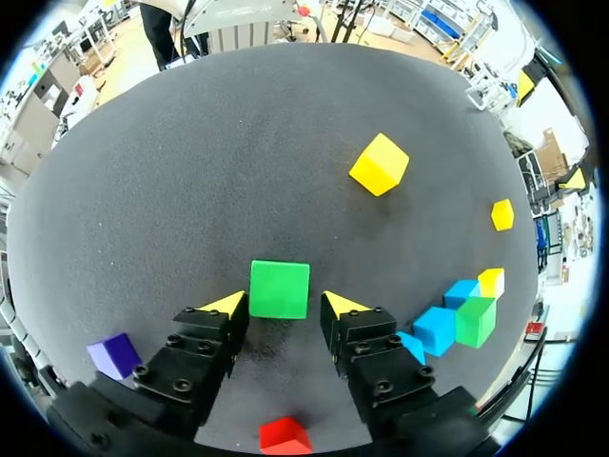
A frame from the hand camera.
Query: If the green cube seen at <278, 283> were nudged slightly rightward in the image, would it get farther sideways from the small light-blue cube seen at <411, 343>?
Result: no
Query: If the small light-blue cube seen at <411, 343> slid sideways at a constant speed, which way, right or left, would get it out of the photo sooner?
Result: right
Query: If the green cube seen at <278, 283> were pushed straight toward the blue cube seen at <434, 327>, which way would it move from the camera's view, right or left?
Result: right
